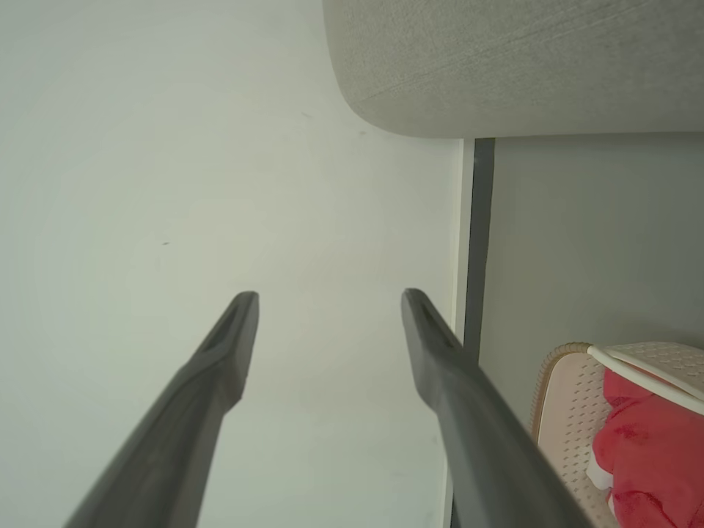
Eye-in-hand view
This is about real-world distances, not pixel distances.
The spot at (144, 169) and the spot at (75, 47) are 16.9 cm apart.
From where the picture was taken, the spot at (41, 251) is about 50.4 cm away.
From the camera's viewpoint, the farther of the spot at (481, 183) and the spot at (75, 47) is the spot at (481, 183).
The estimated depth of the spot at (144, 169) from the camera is 51.9 cm.
